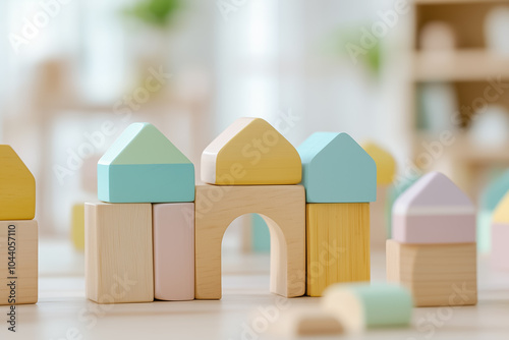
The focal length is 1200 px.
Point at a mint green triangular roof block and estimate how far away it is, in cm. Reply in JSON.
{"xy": [145, 169], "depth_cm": 70.6}
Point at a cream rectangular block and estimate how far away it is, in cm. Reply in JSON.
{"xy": [118, 252], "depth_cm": 69.9}
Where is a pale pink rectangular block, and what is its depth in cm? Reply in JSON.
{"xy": [174, 251], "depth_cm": 70.9}
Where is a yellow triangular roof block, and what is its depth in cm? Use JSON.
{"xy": [250, 156], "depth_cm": 71.9}
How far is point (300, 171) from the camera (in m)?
0.73
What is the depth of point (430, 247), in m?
0.68
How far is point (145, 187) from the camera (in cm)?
70.6
